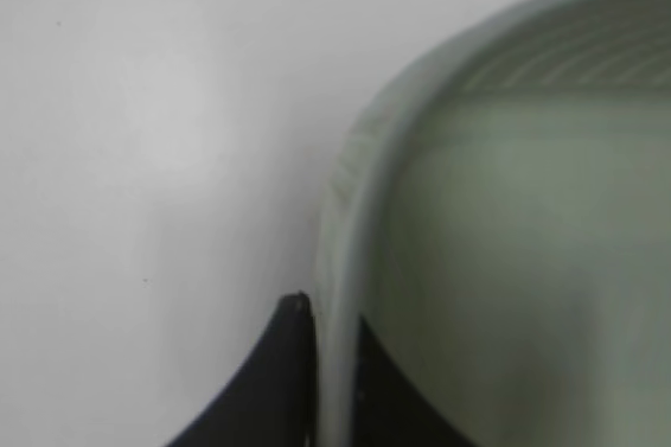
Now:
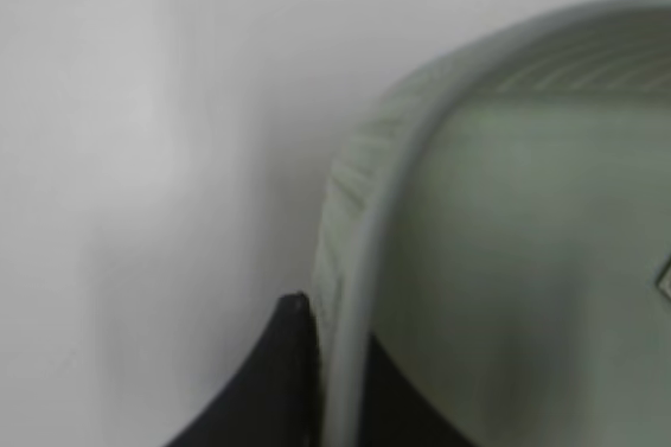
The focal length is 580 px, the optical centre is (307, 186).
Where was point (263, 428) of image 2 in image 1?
on the gripper
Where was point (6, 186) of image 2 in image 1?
[107, 141]
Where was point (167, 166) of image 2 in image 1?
[224, 124]
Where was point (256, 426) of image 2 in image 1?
on the gripper
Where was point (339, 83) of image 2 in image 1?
[351, 58]
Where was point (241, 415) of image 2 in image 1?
on the gripper
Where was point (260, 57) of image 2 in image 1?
[290, 40]
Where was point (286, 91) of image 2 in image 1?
[311, 65]
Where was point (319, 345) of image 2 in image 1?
on the gripper
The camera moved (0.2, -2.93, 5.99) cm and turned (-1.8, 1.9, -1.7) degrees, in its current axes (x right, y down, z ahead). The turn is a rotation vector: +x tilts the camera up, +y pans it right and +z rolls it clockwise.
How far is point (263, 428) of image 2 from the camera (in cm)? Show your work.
In image 1: it moves with the camera, so can't triangulate
Estimated depth ≈ 7.3 cm
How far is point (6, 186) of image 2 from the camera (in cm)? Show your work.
In image 1: (107, 141)
Lens distortion: small
Without the rotation = (107, 141) rotated by (1.8, -1.9, 1.7) degrees = (86, 116)
Shift in x = 86 − 6 = 80 px
Pixels from centre = 86 − 307 = -221 px
Depth = (focal length × move right − pixels from centre × move ahead) / shift = (580 × 0.2 − (-221) × 5.99) / 80 = (116 − (-1323.79)) / 80 = 1439.79 / 80 = 18.0 cm
